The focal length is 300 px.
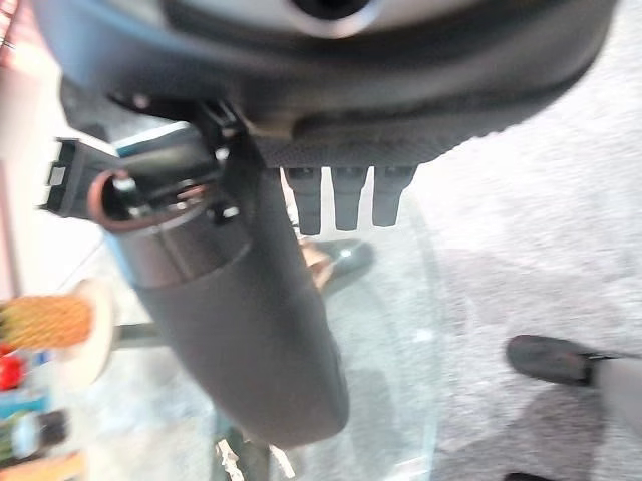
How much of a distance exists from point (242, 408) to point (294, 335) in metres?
0.024

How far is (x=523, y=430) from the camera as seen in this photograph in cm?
49.5

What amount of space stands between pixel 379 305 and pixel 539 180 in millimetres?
364

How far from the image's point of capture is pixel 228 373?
0.217 feet

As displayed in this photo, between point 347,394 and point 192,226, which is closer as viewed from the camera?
point 192,226

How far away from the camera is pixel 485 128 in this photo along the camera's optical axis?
0.192 feet

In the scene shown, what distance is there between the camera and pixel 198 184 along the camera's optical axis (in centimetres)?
5.4

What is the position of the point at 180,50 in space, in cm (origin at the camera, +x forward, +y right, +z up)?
(4.2, -1.9, 2.7)

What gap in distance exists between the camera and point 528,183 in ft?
1.763

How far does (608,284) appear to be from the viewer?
46.1 centimetres

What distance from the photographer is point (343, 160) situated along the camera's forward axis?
69mm

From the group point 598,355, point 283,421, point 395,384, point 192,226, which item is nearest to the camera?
point 192,226

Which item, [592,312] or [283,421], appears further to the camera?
[592,312]

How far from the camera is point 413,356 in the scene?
1.952 feet

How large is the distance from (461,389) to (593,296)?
25.6 cm

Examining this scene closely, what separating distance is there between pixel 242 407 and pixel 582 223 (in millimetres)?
612

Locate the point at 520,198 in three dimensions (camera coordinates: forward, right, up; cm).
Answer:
(54.1, 35.9, 9.1)

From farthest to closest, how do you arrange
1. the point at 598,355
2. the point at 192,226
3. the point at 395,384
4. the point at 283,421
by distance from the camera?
1. the point at 395,384
2. the point at 598,355
3. the point at 283,421
4. the point at 192,226

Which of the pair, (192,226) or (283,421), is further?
(283,421)

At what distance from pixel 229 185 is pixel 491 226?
60.7 centimetres

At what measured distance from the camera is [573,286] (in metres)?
0.485

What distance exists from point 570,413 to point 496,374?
0.109 meters

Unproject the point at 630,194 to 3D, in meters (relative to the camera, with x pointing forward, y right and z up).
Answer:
(0.461, 0.479, 0.085)
